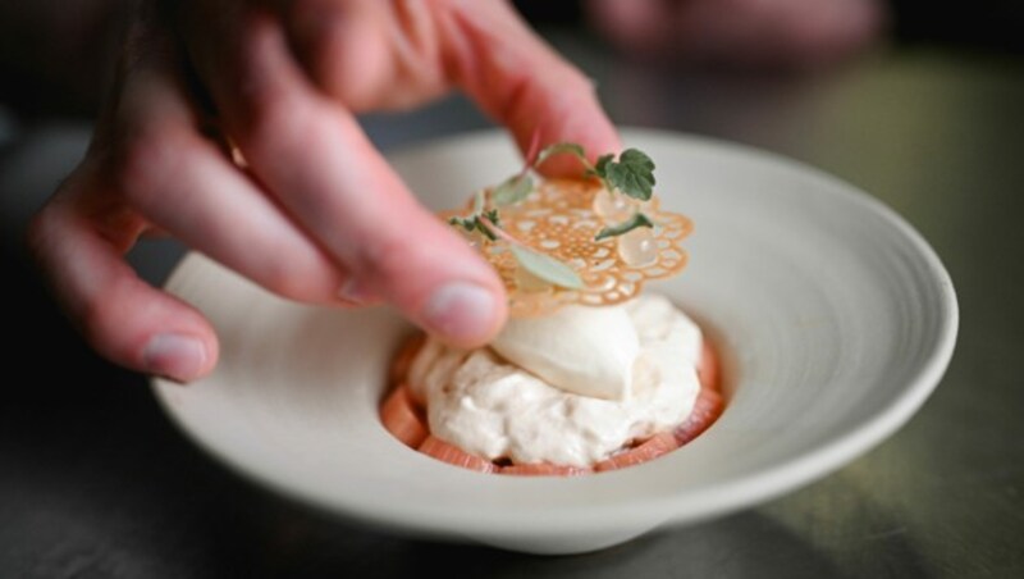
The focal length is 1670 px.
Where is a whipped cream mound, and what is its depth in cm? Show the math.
Position in the image: (560, 410)
Edge pixels: (426, 407), (698, 361)
Apparent size = sqrt((698 - 426)^2 + (407 - 361)^2) = 276 px
Real size: about 6.9 cm
Distance from the camera = focal length * real size / apparent size = 1670 * 6.9 / 276 = 41.8 cm
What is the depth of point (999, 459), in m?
0.456
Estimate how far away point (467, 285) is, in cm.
36.8
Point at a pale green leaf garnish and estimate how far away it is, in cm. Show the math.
Position in the image: (547, 268)
Edge pixels: (508, 247), (583, 286)
Apparent size = sqrt((583 - 508)^2 + (286 - 247)^2) = 85 px
Real size: about 2.1 cm
Distance from the camera = focal length * real size / apparent size = 1670 * 2.1 / 85 = 41.3 cm
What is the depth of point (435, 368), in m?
0.437
